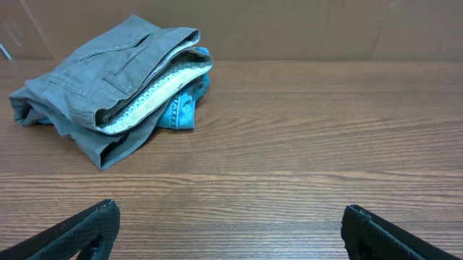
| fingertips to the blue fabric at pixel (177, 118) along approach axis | 26 cm |
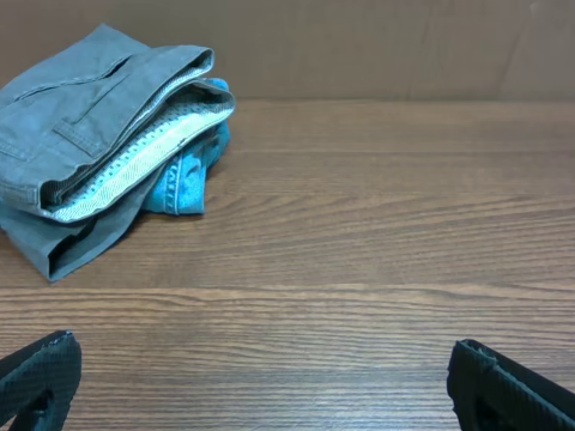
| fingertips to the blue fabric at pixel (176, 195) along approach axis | 26 cm |
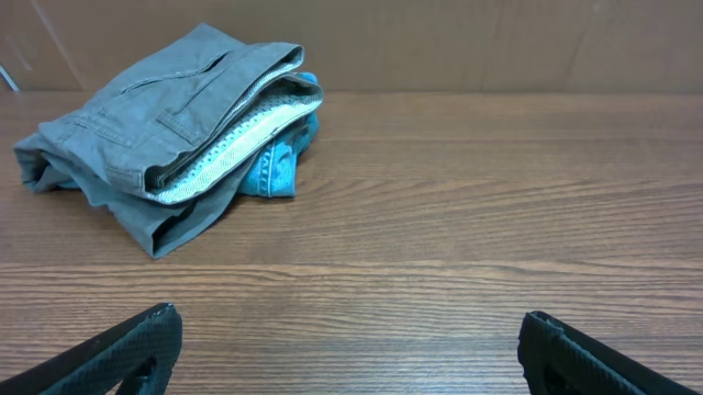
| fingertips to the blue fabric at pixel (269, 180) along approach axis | 26 cm |
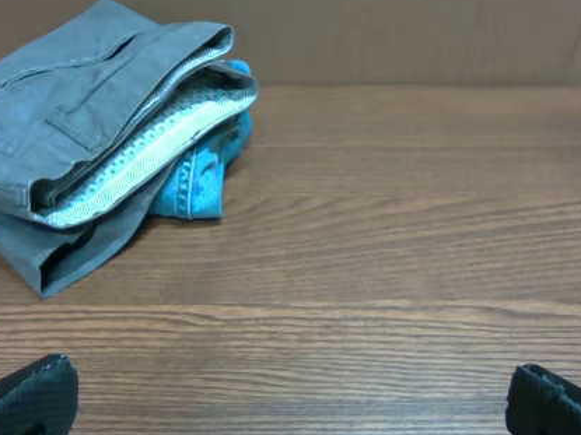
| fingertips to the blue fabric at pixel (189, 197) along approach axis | 26 cm |
